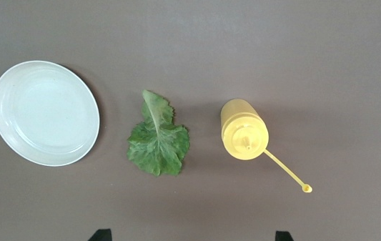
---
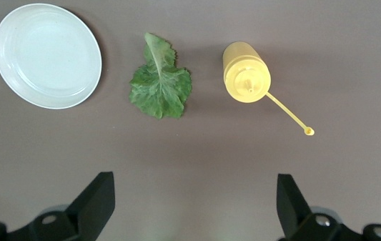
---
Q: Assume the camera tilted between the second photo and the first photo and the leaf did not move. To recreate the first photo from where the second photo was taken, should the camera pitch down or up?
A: Up.
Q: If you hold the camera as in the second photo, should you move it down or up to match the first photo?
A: Up.
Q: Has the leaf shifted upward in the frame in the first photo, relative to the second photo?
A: No.
